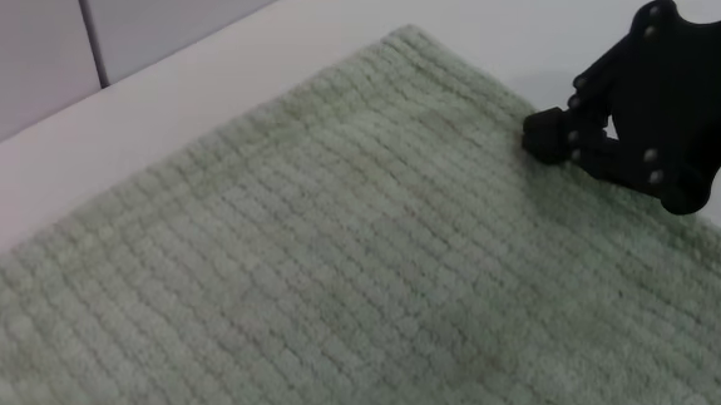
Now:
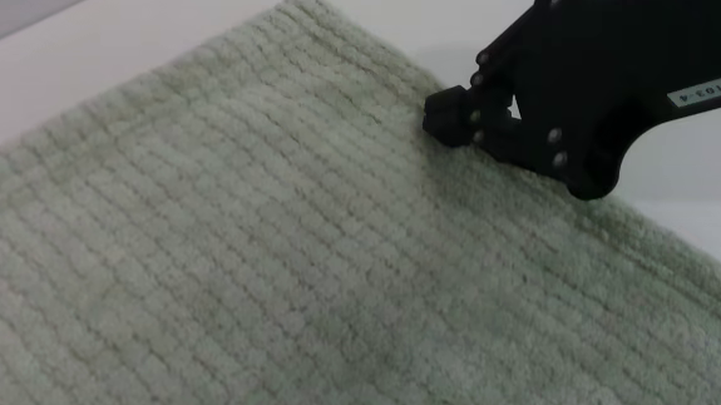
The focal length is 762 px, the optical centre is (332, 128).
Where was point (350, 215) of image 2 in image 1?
[456, 231]
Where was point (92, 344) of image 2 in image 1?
[235, 338]
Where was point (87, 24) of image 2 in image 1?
[214, 57]
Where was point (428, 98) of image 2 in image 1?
[526, 120]
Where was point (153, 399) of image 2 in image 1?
[290, 387]
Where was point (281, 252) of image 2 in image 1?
[395, 263]
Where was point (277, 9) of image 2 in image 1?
[383, 42]
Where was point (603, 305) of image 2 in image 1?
[695, 319]
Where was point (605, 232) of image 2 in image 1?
[697, 251]
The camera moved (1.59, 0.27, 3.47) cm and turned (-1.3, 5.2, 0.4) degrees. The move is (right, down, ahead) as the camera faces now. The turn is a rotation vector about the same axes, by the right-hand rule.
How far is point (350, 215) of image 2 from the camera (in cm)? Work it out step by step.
Same point in image 1: (456, 231)
Lens distortion: small
Without the rotation = (456, 231) rotated by (1.3, -5.2, -0.4) degrees = (386, 212)
Shift in x = 386 - 350 = 36 px
Pixels from centre = 386 - 332 = 54 px
Depth = (focal length * move right - pixels from centre * move ahead) / shift = (762 * 1.59 - 54 * 3.47) / 36 = (1211.58 - 187.38) / 36 = 1024.2 / 36 = 28.5 cm
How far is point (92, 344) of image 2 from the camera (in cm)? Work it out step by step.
Same point in image 1: (235, 338)
Lens distortion: small
Without the rotation = (235, 338) rotated by (1.3, -5.2, -0.4) degrees = (166, 324)
Shift in x = 166 - 92 = 74 px
Pixels from centre = 166 - 332 = -166 px
Depth = (focal length * move right - pixels from centre * move ahead) / shift = (762 * 1.59 - (-166) * 3.47) / 74 = (1211.58 - (-576.02)) / 74 = 1787.6 / 74 = 24.2 cm
